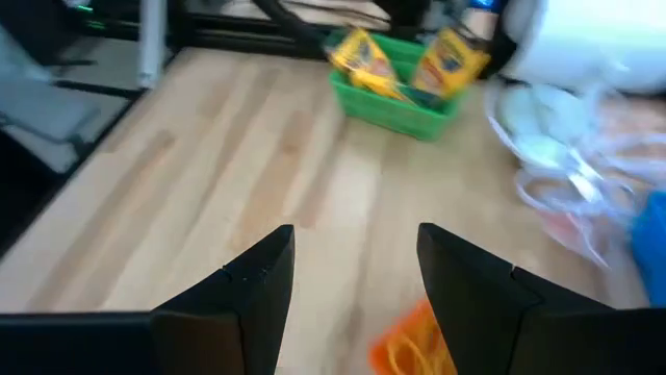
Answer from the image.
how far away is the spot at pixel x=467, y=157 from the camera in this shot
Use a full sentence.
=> The spot at pixel x=467, y=157 lies at roughly 40.1 centimetres from the camera.
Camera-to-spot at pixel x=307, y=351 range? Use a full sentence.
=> From the lens, the spot at pixel x=307, y=351 is about 29.1 centimetres away.
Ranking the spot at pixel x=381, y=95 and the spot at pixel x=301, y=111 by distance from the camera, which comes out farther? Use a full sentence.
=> From the camera's viewpoint, the farther of the spot at pixel x=381, y=95 and the spot at pixel x=301, y=111 is the spot at pixel x=301, y=111.
